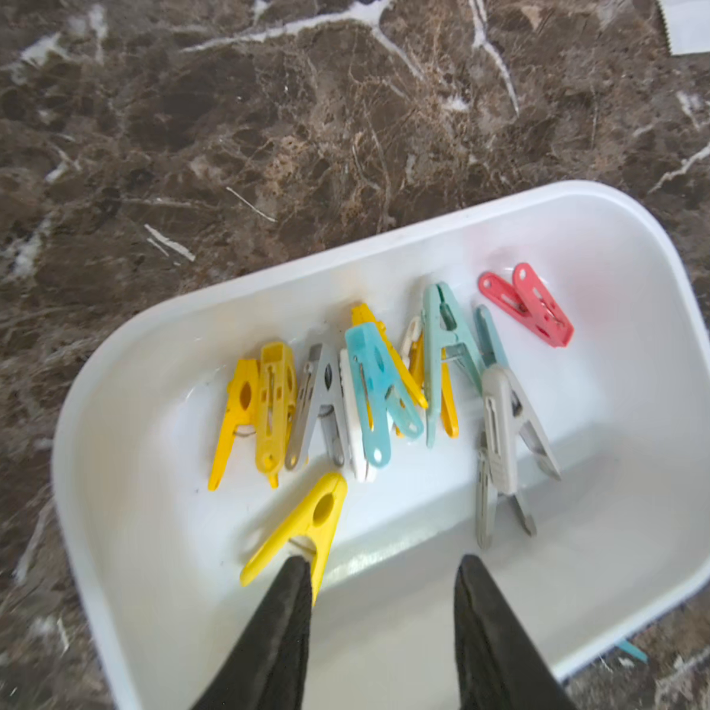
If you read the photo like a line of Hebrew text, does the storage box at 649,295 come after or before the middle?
Before
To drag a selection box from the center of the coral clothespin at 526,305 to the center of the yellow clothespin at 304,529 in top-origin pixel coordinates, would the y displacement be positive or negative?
Positive
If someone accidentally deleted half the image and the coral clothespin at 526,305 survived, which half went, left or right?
Left
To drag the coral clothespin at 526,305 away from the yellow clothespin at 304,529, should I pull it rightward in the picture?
Yes
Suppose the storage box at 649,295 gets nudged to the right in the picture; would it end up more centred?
No
